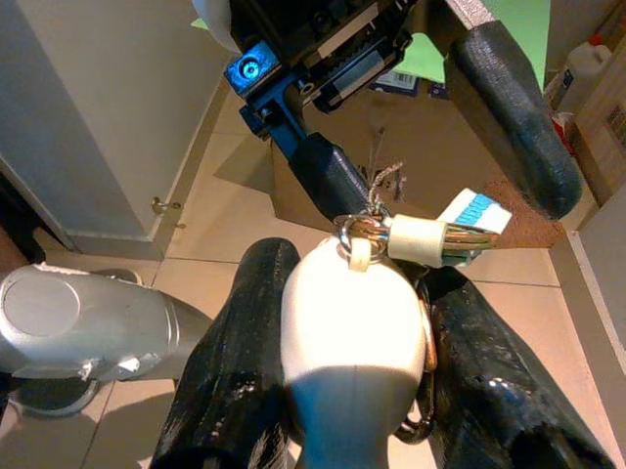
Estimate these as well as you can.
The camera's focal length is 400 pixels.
<question>I'd like the distance from the camera to the pale strap located at (416,240).</question>
<answer>The pale strap located at (416,240) sits about 6.9 cm away.</answer>
<question>what is distance of the surface at (237,331) to the camera</question>
<answer>Depth: 6.4 cm.</answer>
<question>The surface at (89,111) farther than the surface at (371,63) by?</question>
<answer>61.5 cm farther.</answer>
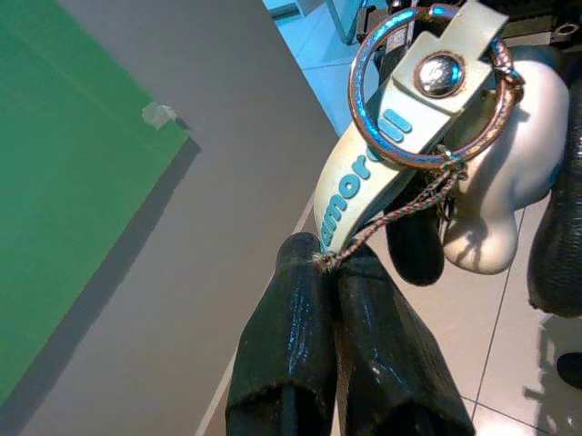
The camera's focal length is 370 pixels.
<question>I'd like the distance from the camera to the surface at (43,367).</question>
<answer>The surface at (43,367) sits about 59.6 cm away.</answer>
<question>what is distance of the snap button located at (439,75) to the camera</question>
<answer>Depth: 7.9 cm.</answer>
